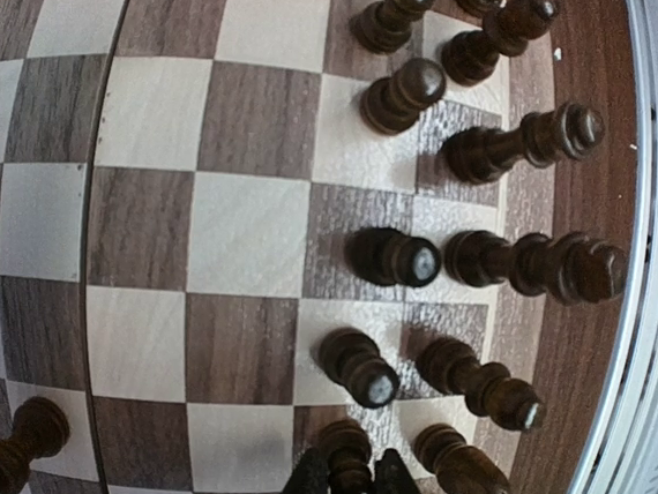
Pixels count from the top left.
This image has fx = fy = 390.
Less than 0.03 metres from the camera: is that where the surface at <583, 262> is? No
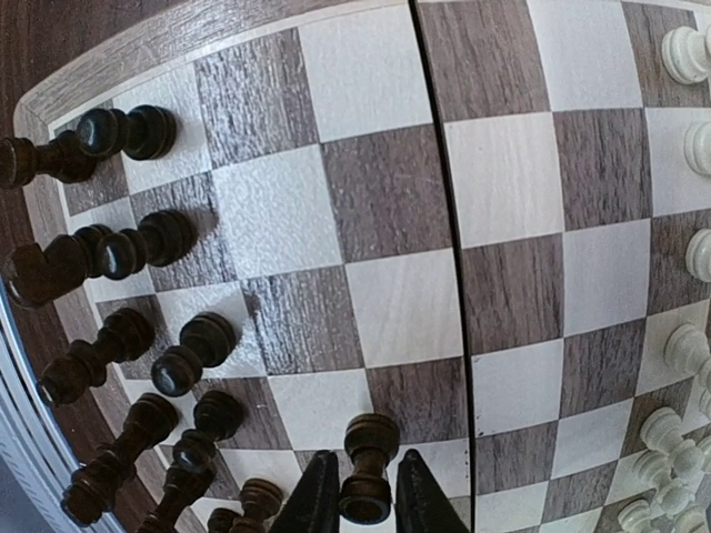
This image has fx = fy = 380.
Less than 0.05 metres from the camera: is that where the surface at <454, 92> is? No
